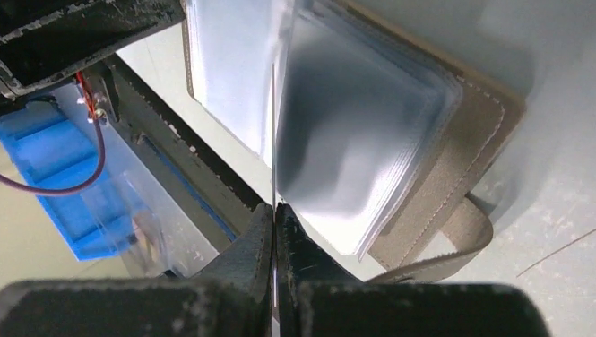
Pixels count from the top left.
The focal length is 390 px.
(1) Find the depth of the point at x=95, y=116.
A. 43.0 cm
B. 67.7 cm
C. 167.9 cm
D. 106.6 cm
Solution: A.
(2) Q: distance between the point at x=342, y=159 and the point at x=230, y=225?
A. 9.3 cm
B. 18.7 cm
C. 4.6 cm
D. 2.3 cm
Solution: B.
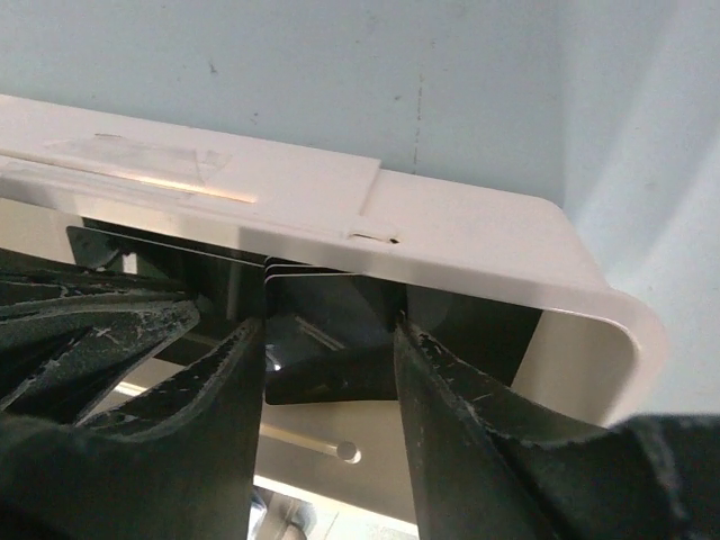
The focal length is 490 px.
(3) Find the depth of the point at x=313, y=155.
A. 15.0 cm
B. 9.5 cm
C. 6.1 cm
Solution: A.
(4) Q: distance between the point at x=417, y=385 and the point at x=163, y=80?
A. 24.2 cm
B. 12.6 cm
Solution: B.
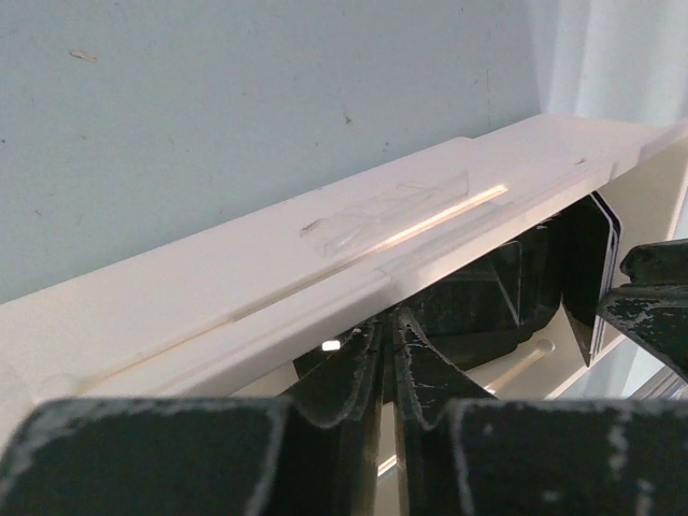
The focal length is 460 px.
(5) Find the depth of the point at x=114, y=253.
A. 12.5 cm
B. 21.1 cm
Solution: A.
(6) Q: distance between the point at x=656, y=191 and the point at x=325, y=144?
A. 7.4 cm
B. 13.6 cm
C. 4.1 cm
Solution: B.
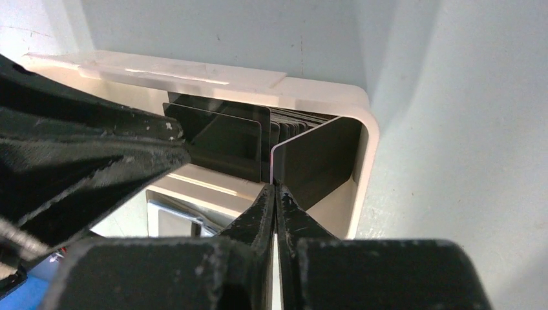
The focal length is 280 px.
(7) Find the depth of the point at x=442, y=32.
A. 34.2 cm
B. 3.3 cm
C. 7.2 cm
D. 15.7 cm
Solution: D.
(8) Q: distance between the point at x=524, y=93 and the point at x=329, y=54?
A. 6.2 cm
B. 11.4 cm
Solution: B.
